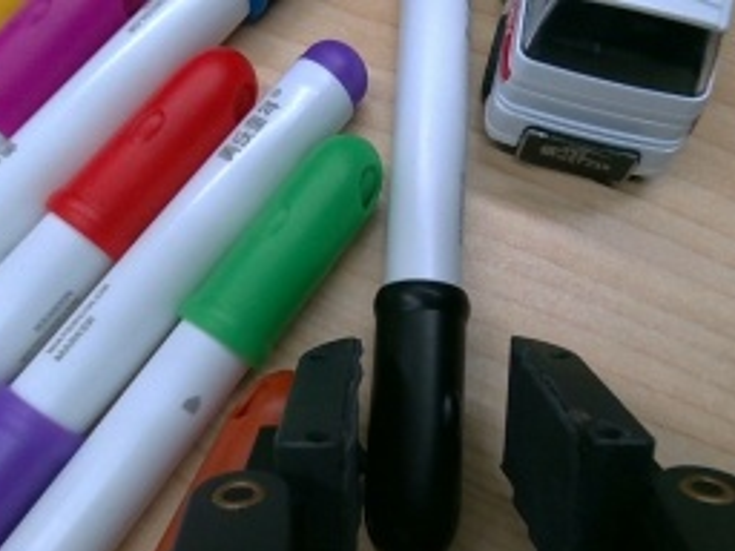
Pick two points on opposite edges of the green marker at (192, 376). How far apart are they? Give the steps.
True span ≈ 1.4 cm
Edge pixels: (158, 350), (224, 401)
Span in pixels = √((224 - 158)² + (401 - 350)²) = 83 px
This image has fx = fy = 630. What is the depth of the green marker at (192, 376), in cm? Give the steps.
Depth = focal length · true span / span in pixels = 630 · 1.4 / 83 = 10.6 cm
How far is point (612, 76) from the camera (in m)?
0.108
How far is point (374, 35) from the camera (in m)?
0.139
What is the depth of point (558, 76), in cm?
11.0
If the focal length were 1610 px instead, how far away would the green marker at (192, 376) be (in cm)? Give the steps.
Depth = focal length · true span / span in pixels = 1610 · 1.4 / 83 = 27.2 cm
